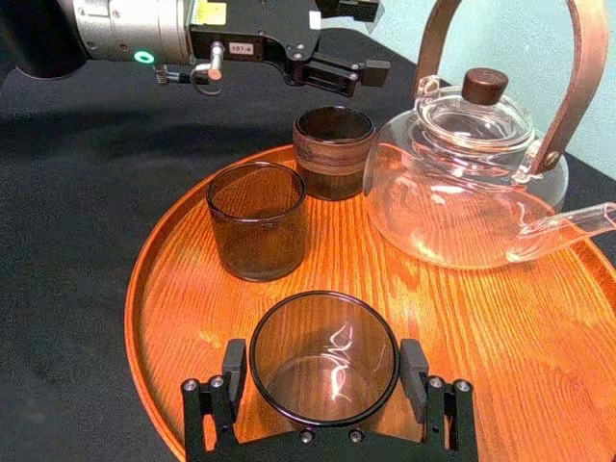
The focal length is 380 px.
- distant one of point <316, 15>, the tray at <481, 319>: point <316, 15>
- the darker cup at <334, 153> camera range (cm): 30.5
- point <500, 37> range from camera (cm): 45.5
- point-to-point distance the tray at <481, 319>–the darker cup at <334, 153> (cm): 16.3
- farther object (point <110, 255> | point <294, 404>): point <110, 255>
